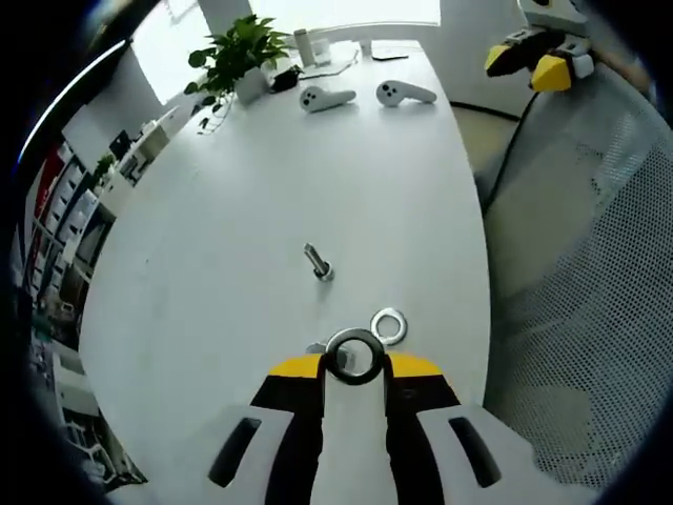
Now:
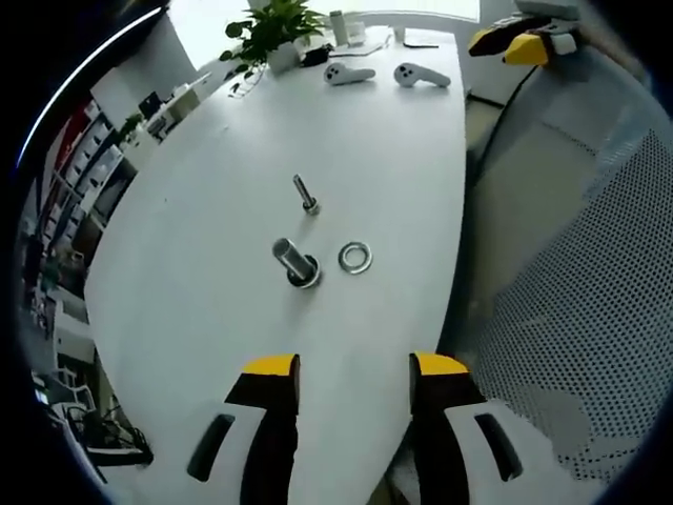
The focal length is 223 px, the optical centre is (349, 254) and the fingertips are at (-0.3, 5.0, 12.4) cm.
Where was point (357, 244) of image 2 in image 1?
[387, 312]
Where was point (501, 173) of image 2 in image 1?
[514, 195]
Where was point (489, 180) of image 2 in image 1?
[503, 203]
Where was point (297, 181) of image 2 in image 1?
[308, 252]
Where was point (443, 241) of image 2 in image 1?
[473, 289]
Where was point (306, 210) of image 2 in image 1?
[319, 278]
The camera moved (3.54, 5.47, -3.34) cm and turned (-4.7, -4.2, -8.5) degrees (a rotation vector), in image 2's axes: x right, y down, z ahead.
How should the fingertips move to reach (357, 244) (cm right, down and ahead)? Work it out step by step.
Same point in image 1: (387, 312)
Lens distortion: small
With the camera's turn undone = (387, 312) rotated by (4.7, 4.2, 8.5) degrees = (395, 300)
Parallax in y = 300 - 244 = 56 px
Pixels from centre = 300 - 254 = 46 px
Depth = (focal length * move down - pixels from centre * move ahead) / parallax = (223 * 5.47 - 46 * (-3.34)) / 56 = (1219.81 - (-153.64)) / 56 = 1373.45 / 56 = 24.5 cm
Right of the camera = (x - centre x) * depth / focal length = (357 - 349) * 24.5 / 223 = 0.9 cm
Down from the camera = (y - centre y) * depth / focal length = (244 - 254) * 24.5 / 223 = -1.1 cm
From the fingertips = (right, down, depth) - fingertips = (0.9, -1.1, 24.5) - (-0.3, 5.0, 12.4) = (1.2, -6.1, 12.1) cm
Between the fingers? no
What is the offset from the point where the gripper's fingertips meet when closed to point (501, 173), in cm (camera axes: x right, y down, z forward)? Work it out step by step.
Same point in image 1: (514, 195)
Lens distortion: too large to triangulate
Depth by eye ~ 22.2 cm
Right of the camera ~ 19.4 cm
Down from the camera ~ -10.4 cm
From the fingertips = (right, down, depth) - fingertips = (19.4, -10.4, 22.2) - (-0.3, 5.0, 12.4) = (19.7, -15.4, 9.8) cm
Between the fingers? no
